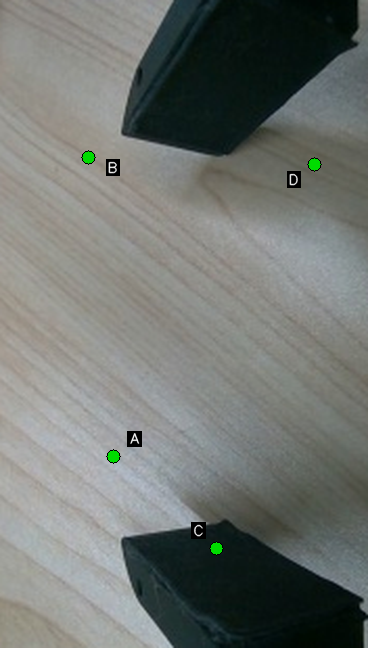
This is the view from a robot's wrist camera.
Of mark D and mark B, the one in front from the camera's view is mark D.
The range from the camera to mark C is 7 cm.
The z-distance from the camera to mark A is 11 cm.
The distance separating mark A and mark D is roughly 8 cm.
